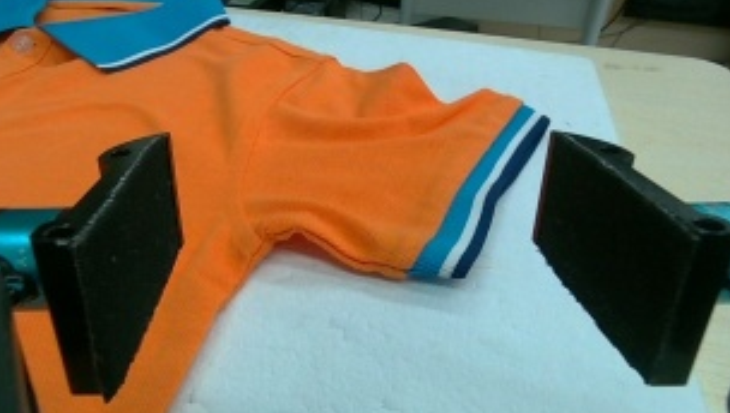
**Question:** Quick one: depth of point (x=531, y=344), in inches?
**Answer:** about 6.6 in

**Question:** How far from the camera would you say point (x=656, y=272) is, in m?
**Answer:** about 0.085 m

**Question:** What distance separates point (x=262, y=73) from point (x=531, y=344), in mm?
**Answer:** about 208 mm

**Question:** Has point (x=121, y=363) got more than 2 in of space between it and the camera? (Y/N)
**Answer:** Y

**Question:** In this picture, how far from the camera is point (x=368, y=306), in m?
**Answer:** about 0.175 m

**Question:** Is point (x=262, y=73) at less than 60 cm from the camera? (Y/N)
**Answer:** Y

